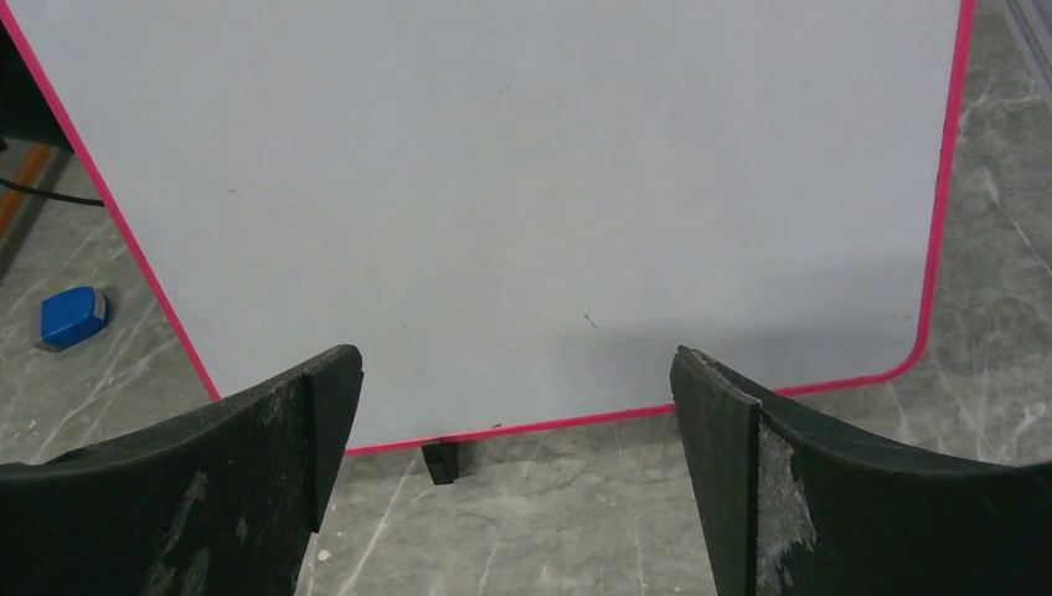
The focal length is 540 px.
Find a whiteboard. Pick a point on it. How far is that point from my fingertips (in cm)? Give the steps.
Where the fingertips would meet: at (515, 363), depth: about 14.9 cm
Whiteboard: at (512, 191), depth: about 26.6 cm
Forward = object depth - fingertip depth = 26.6 - 14.9 = 11.7 cm
Right of the fingertips: about -0.6 cm
Down from the fingertips: about -7.0 cm
Straight-line distance = sqrt(forward^2 + right^2 + down^2) = sqrt(11.7^2 + (-0.6)^2 + (-7.0)^2) = 13.6 cm
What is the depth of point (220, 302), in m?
0.30
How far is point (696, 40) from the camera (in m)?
0.24
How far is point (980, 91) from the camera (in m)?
0.42
